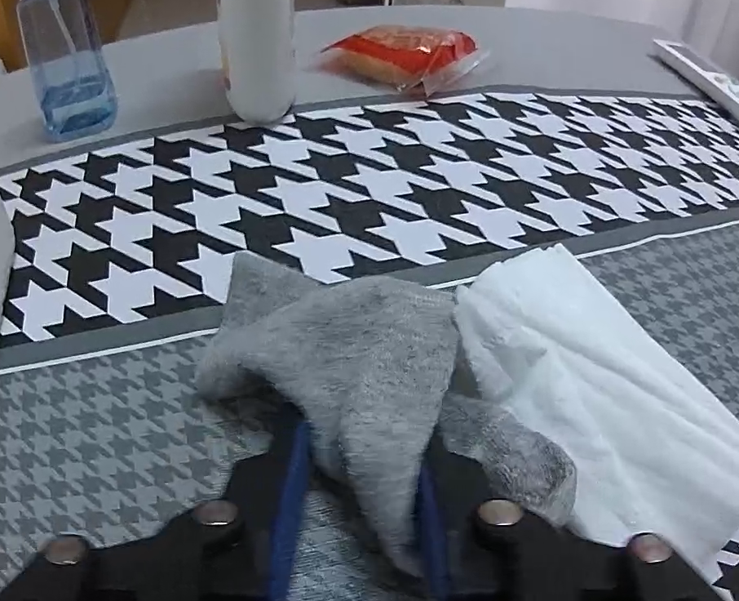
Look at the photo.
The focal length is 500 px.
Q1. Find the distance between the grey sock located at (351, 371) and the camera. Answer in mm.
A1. The grey sock located at (351, 371) sits about 116 mm away.

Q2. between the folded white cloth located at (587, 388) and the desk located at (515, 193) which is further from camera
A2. I'd go with the desk.

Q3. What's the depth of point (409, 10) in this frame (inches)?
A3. About 14 in from the camera.

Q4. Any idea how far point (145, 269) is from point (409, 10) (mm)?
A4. Around 311 mm, point to point.

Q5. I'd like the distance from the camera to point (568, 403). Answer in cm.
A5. 13 cm.

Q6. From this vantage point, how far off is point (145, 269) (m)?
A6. Somewhere near 0.17 m.

